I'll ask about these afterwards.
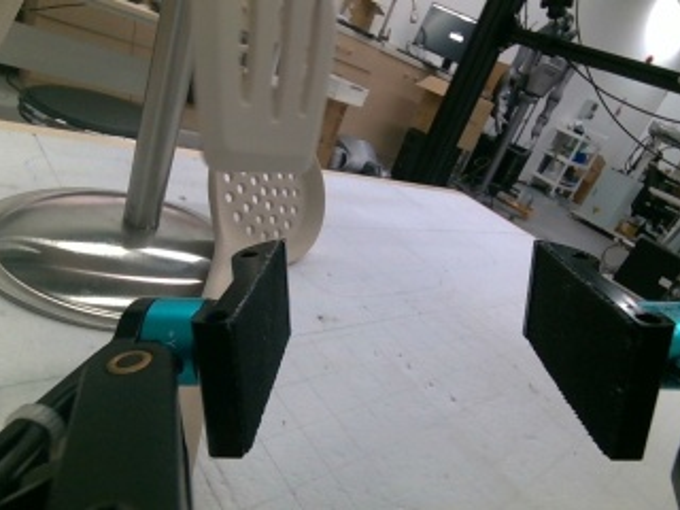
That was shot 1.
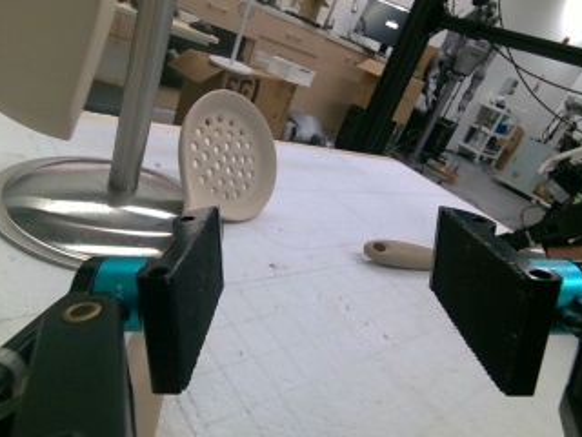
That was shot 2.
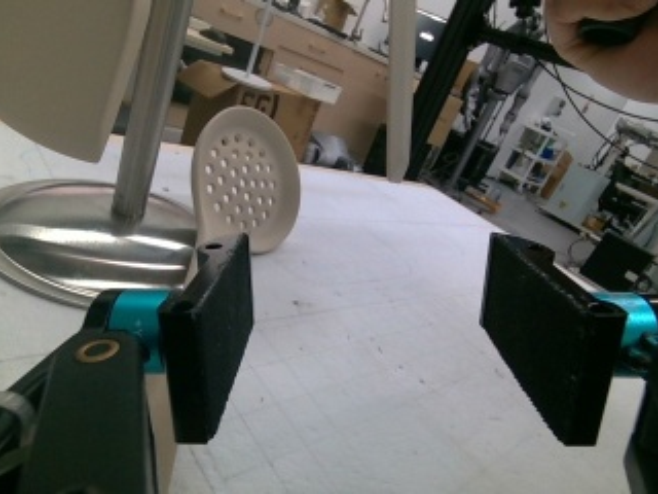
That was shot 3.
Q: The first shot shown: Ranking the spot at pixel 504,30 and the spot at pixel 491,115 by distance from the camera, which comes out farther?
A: The spot at pixel 491,115
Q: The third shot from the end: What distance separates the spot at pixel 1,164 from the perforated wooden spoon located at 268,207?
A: ~6.6 in
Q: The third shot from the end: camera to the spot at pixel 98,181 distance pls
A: ~13.0 in
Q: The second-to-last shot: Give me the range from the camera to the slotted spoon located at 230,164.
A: ~12.7 in
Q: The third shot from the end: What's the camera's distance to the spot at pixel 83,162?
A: ~13.8 in
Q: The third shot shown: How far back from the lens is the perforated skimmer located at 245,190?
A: ~12.7 in
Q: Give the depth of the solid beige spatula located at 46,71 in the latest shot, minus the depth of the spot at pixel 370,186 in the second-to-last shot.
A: -15.1 in
